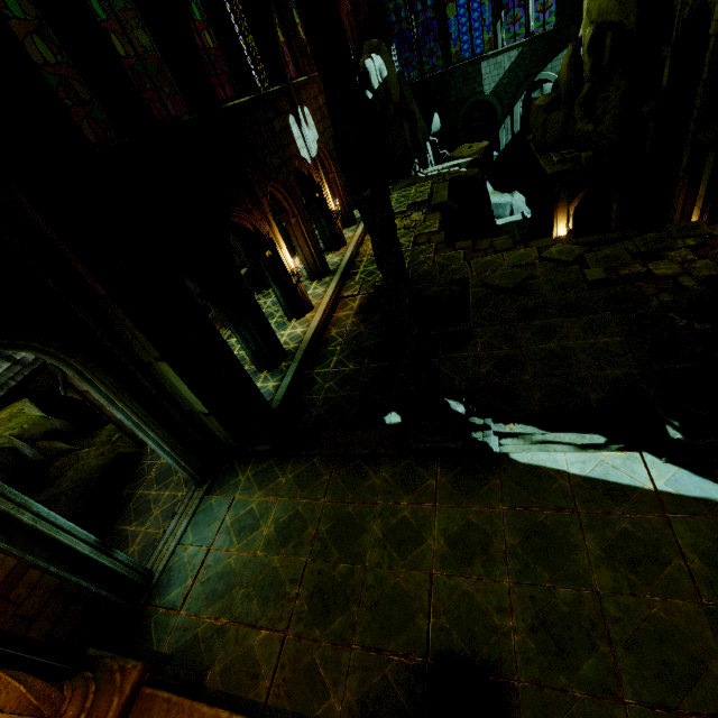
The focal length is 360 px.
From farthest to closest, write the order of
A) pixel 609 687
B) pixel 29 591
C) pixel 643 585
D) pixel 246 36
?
pixel 246 36, pixel 29 591, pixel 643 585, pixel 609 687

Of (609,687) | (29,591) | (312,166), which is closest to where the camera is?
(609,687)

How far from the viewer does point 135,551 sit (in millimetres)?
8336

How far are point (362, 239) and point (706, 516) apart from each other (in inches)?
673

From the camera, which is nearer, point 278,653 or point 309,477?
point 278,653

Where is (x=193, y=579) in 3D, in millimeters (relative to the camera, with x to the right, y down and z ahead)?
(-3111, 4145, 6750)

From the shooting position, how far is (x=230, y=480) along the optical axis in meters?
8.38

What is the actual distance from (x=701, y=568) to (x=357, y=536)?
4838mm

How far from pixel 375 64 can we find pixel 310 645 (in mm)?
29708

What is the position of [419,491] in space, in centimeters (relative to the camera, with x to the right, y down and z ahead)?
(111, 246, 665)

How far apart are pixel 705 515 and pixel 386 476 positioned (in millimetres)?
4796

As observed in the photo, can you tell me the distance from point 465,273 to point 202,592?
12.3m

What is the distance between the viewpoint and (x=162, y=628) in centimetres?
628

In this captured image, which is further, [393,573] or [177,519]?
[177,519]

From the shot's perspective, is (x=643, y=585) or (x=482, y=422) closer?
(x=643, y=585)

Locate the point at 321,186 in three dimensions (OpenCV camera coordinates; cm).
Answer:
(-176, -808, 1684)

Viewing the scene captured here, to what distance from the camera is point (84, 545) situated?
5910 mm

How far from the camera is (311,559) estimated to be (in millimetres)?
6379

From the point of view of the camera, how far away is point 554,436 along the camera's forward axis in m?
6.88

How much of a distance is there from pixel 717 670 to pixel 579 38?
2760 cm

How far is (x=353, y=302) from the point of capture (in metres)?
14.6

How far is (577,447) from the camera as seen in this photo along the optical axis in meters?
6.46

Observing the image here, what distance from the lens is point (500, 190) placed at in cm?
3578
